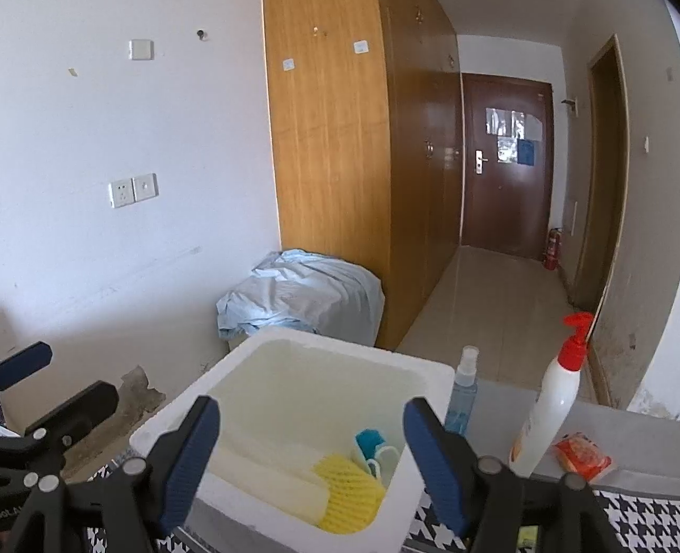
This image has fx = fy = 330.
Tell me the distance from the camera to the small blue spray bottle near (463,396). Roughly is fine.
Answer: 32 cm
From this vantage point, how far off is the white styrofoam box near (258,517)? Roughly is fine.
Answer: 12 cm
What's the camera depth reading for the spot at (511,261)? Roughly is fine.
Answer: 313 cm
